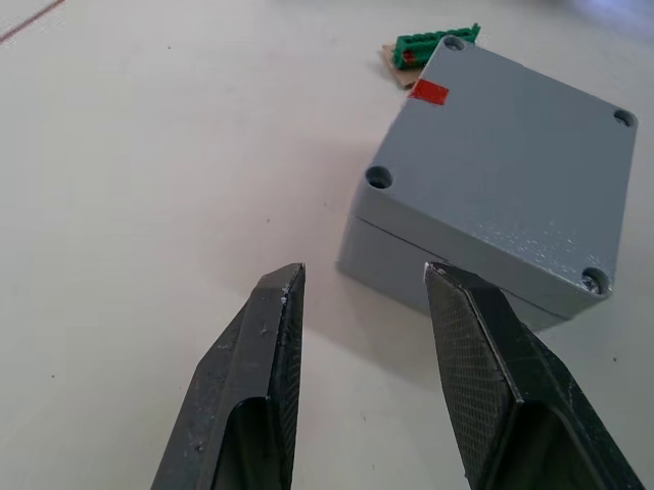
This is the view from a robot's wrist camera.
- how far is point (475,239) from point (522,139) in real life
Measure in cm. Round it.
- 4 centimetres
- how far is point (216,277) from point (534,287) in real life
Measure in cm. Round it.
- 10 centimetres
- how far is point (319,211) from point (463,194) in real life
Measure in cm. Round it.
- 6 centimetres
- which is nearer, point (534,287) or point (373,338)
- point (534,287)
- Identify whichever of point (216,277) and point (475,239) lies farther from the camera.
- point (216,277)
